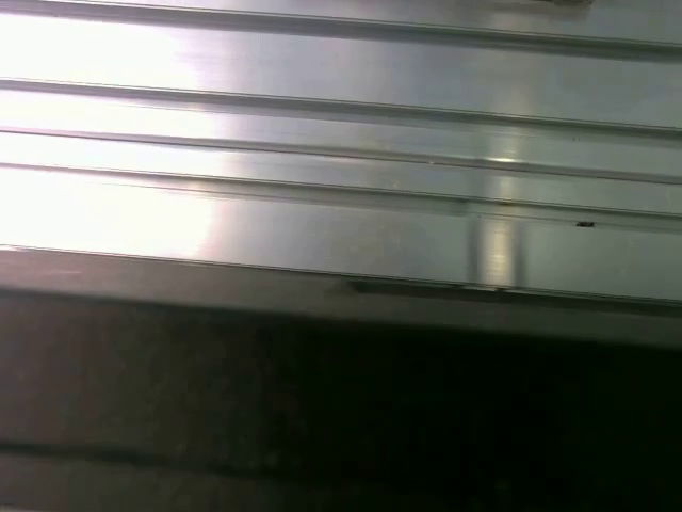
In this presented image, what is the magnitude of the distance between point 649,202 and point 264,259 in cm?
18.3

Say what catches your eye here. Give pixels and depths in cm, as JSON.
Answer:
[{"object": "slatted metal table", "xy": [320, 203], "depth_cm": 20.1}]

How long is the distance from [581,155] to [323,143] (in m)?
0.121

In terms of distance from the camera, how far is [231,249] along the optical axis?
20.1 centimetres

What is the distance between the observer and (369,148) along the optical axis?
0.199 meters

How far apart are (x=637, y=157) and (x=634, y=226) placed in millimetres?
33

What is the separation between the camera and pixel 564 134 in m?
0.198

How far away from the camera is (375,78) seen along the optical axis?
19.7cm

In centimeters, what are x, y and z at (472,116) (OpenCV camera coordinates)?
(6.3, -6.8, 19.8)

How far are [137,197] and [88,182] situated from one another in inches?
1.00

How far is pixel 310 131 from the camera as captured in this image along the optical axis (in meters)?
0.200

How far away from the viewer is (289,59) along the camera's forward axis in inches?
7.75

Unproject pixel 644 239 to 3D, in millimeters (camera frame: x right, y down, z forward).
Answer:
(145, -10, 199)

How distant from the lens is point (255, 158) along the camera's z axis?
0.201 metres

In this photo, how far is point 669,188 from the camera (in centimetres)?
19.7
